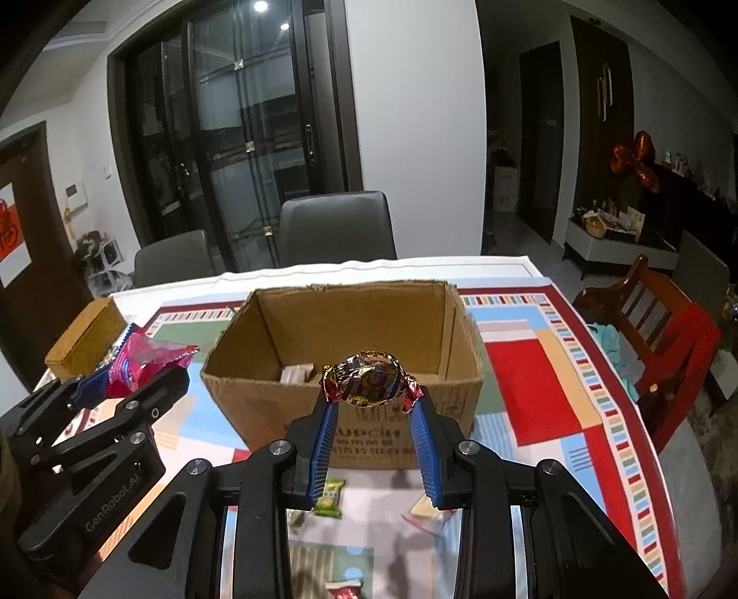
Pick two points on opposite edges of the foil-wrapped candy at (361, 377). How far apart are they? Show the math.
Real size ≈ 3.9 cm
Endpoints: (323, 373), (418, 385)
Size in the image = √((418 - 323)² + (385 - 373)²) = 96 px
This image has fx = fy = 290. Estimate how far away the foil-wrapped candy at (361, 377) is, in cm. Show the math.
Depth = focal length × real size / size in the image = 290 × 3.9 / 96 = 11.8 cm
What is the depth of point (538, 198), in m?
2.517
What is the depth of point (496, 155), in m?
2.865
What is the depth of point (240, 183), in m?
1.342
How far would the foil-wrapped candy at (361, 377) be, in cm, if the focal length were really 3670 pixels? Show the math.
Depth = focal length × real size / size in the image = 3670 × 3.9 / 96 = 149.1 cm
